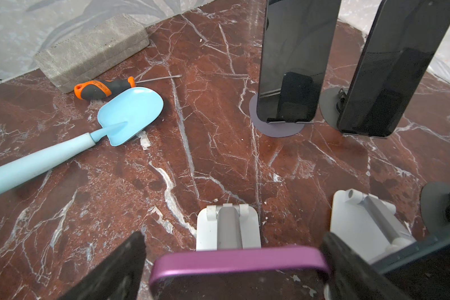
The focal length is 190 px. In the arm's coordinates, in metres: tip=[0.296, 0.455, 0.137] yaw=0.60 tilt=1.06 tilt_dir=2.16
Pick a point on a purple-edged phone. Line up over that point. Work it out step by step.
Purple-edged phone: at (239, 263)
Spot straight below the gripper: (227, 251)
Gap right in the image ≈ 0.004 m
Gap up in the image ≈ -0.009 m
Image right, in the arm's axes = (cos(yaw), sin(yaw)) = (cos(0.60), sin(0.60)) = (0.825, 0.565)
Image up, in the arm's axes = (-sin(yaw), cos(yaw)) = (-0.565, 0.825)
Move = gap right · image right + gap up · image up = 0.004 · (0.825, 0.565) + (-0.009) · (-0.565, 0.825) = (0.008, -0.005) m
Target = tip + move = (0.296, 0.455) + (0.008, -0.005) = (0.304, 0.450) m
Length of the move = √(0.008² + (-0.005)²) = 0.009 m
Lined up to begin with (within 0.02 m)? 0.009 < 0.02, so yes
